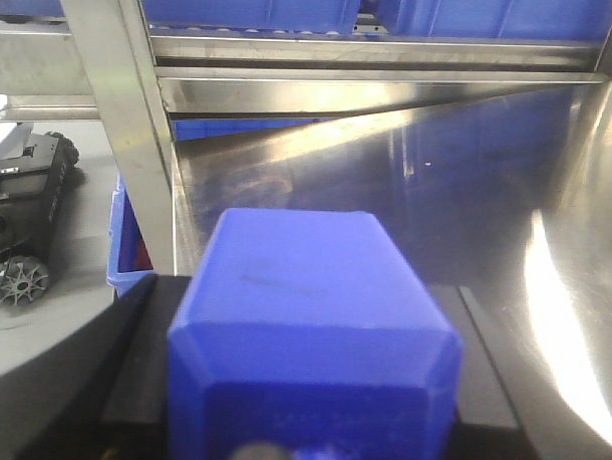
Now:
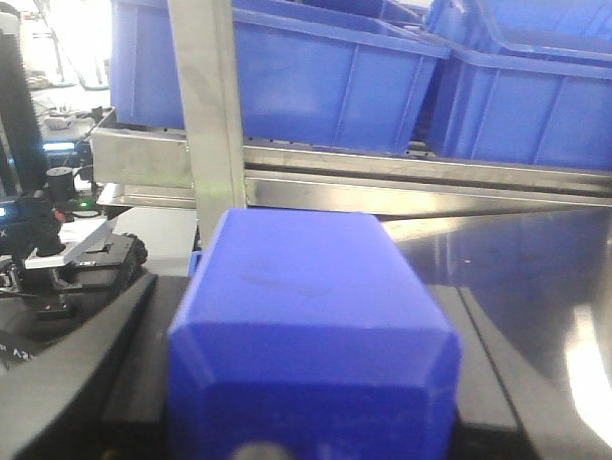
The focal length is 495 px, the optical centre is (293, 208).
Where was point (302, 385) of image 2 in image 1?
moved
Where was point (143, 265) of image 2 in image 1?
[77, 166]
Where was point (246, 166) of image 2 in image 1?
[158, 62]
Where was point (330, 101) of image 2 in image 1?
out of view
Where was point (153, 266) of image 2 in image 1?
[87, 166]
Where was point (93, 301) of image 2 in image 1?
[24, 212]
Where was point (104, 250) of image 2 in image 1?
[27, 154]
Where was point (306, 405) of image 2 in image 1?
moved
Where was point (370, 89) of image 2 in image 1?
out of view
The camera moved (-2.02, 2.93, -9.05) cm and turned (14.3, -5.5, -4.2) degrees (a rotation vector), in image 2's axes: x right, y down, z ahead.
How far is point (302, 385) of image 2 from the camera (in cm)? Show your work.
In image 1: it moved, so can't triangulate
Estimated depth ~ 6.8 cm
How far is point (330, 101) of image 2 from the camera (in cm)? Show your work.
In image 1: out of view, so can't triangulate
Estimated depth ~ 69.9 cm
